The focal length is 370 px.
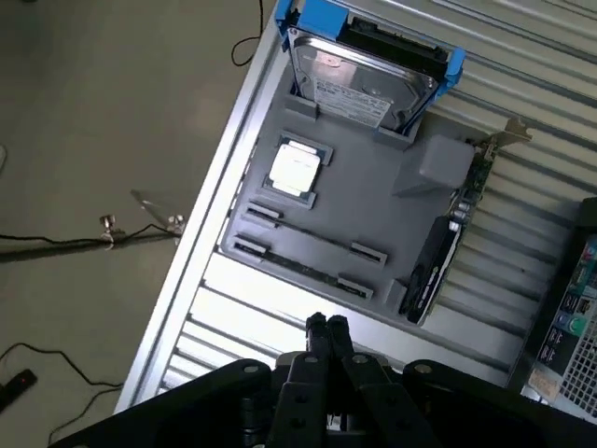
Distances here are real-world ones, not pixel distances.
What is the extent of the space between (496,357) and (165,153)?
1.168 meters

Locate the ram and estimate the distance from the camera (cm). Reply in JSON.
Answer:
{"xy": [303, 267], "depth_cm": 36.7}

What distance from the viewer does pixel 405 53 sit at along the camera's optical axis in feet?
0.715

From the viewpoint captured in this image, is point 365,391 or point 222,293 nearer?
point 365,391

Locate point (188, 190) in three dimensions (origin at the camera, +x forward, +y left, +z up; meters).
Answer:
(1.244, 0.369, 0.126)

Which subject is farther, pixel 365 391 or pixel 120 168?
pixel 120 168

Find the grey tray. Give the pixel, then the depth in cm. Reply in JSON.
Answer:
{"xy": [373, 200], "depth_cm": 36.4}

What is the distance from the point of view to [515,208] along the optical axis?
0.364 meters

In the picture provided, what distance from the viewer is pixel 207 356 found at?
387 mm

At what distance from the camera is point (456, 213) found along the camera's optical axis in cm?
30.1

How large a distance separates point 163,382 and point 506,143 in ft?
1.294

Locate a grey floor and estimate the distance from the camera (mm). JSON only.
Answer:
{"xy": [94, 112], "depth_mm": 1280}

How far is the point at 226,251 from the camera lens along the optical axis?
1.238ft

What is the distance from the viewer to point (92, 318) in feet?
4.221

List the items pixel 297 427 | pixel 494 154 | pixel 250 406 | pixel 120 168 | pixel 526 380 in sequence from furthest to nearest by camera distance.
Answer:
pixel 120 168 → pixel 526 380 → pixel 494 154 → pixel 250 406 → pixel 297 427

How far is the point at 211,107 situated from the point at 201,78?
0.107m

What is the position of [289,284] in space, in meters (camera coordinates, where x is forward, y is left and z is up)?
(0.380, 0.008, -0.058)

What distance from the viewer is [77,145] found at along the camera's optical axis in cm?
128.5

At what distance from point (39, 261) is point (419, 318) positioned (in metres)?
1.436

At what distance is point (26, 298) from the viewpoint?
130.8 cm
